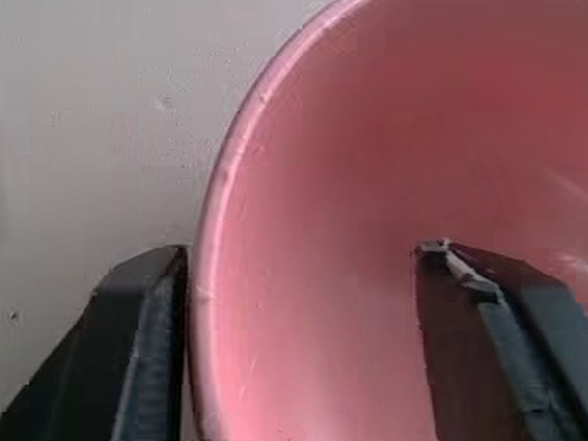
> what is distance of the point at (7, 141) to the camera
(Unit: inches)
5.3
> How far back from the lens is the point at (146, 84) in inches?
5.9
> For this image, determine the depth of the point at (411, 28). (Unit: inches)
4.1
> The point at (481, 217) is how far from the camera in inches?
5.5
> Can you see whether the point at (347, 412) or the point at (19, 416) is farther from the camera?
point at (347, 412)
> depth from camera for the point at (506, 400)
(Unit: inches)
2.7
